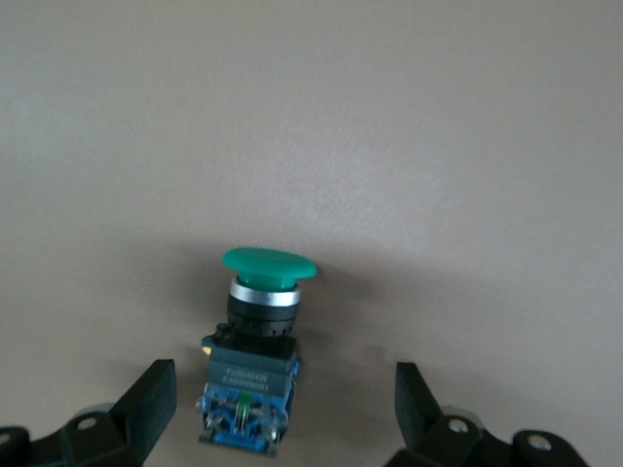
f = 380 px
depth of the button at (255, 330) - 14.8 cm.
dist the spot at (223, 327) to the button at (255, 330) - 1.9 cm.
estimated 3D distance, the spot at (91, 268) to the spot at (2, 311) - 4.9 cm.
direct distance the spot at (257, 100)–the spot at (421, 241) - 9.9 cm.
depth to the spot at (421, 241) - 17.0 cm.
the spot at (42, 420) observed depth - 17.8 cm.
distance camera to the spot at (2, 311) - 17.9 cm.
